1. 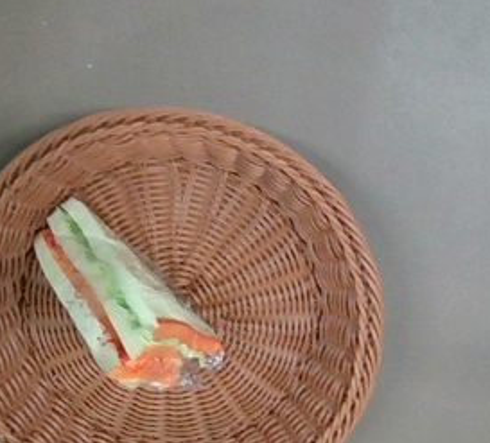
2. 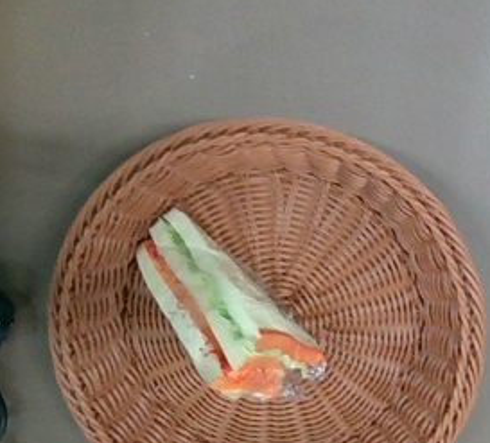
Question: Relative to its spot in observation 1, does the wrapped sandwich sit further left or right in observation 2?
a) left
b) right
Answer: b

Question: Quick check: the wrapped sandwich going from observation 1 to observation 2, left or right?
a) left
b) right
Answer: b

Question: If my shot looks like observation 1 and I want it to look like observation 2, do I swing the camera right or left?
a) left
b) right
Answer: a

